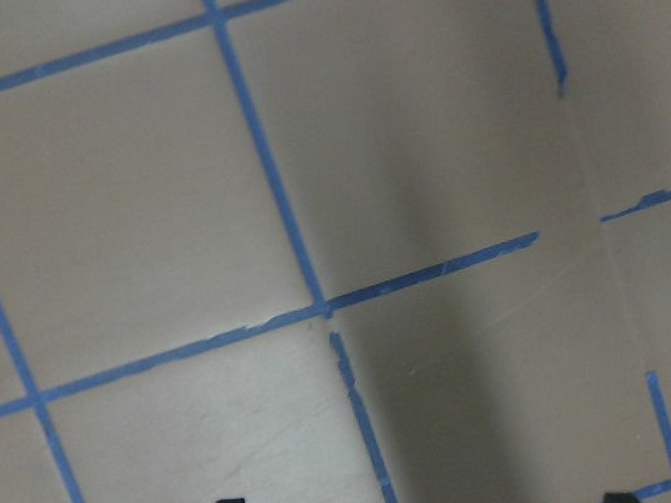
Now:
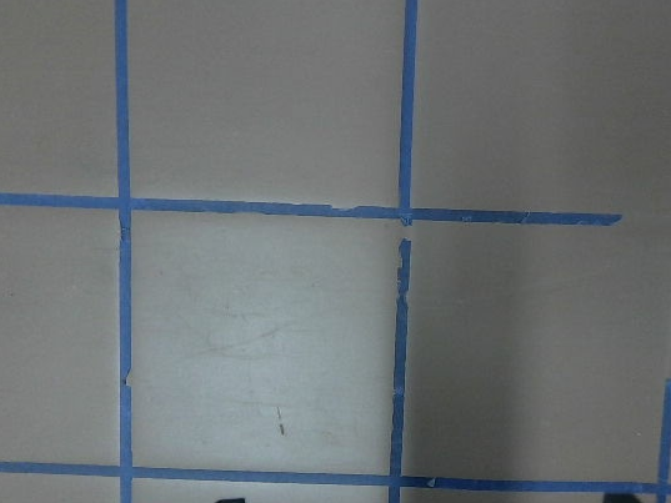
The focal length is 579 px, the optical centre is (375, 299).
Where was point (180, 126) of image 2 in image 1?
[65, 303]
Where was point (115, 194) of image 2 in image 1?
[23, 393]
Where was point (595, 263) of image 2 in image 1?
[531, 287]
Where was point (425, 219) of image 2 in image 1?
[345, 305]
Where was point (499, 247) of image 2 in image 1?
[429, 306]
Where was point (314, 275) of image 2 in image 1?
[255, 400]
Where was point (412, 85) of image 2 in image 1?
[283, 178]
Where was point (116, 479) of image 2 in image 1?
out of view
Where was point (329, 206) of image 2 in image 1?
[244, 328]
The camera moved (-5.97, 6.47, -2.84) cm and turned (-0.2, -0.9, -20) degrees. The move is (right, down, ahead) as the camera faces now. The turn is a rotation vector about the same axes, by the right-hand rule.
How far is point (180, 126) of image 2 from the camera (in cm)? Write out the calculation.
Same point in image 1: (65, 303)
Lens distortion: small
Without the rotation = (65, 303) rotated by (0.2, 0.9, 20) degrees = (94, 197)
Shift in x = 94 - 180 = -86 px
Pixels from centre = 94 - 375 = -281 px
Depth = (focal length * move right - pixels from centre * move ahead) / shift = (579 * (-5.97) - (-281) * (-2.84)) / (-86) = (-3456.63 - 798.04) / (-86) = -4254.67 / (-86) = 49.5 cm
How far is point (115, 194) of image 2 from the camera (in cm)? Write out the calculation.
Same point in image 1: (23, 393)
Lens distortion: small
Without the rotation = (23, 393) rotated by (0.2, 0.9, 20) degrees = (25, 267)
Shift in x = 25 - 115 = -90 px
Pixels from centre = 25 - 375 = -350 px
Depth = (focal length * move right - pixels from centre * move ahead) / shift = (579 * (-5.97) - (-350) * (-2.84)) / (-90) = (-3456.63 - 994) / (-90) = -4450.63 / (-90) = 49.5 cm
